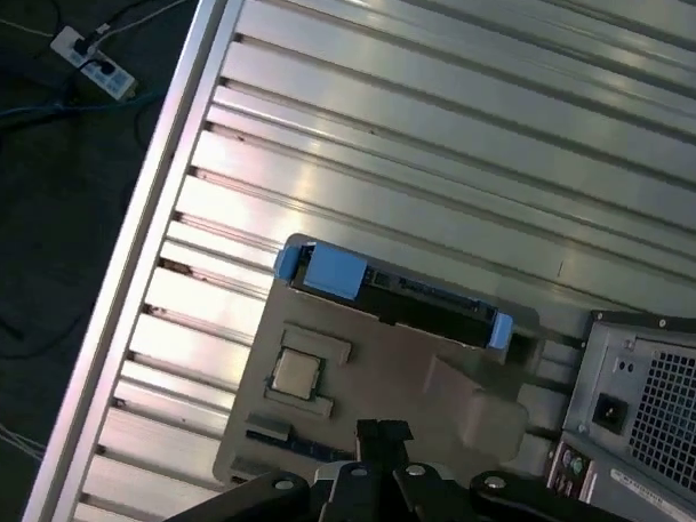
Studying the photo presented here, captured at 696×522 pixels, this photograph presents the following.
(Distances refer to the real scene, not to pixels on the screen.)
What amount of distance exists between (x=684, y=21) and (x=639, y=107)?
0.288 ft

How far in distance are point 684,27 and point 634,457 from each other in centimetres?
36.3

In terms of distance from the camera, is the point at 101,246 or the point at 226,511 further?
the point at 101,246

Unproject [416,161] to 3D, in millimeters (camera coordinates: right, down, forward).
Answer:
(58, -83, 381)

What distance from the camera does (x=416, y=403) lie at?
36.2 cm

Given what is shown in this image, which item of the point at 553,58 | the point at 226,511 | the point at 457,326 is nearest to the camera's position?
the point at 226,511

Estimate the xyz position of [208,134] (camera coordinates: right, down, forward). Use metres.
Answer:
(-0.116, -0.106, 0.378)

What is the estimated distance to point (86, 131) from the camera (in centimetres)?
121.0

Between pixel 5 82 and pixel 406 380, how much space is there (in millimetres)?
1367

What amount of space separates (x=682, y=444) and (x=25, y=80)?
1.502 metres

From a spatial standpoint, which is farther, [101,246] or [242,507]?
[101,246]

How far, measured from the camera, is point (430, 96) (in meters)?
0.386

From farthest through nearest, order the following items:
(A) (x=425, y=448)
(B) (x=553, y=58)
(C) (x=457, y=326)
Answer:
(B) (x=553, y=58), (A) (x=425, y=448), (C) (x=457, y=326)

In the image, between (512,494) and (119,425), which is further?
(119,425)

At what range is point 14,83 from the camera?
118.0cm

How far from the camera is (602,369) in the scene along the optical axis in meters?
0.357

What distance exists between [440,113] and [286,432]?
287mm

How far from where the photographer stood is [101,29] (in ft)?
3.982

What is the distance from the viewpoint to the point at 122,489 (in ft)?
1.189

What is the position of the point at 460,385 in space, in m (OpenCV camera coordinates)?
(0.090, 0.100, 0.361)

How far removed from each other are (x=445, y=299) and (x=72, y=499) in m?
0.348

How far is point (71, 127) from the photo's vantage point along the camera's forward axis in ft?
3.968

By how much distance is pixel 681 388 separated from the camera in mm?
276
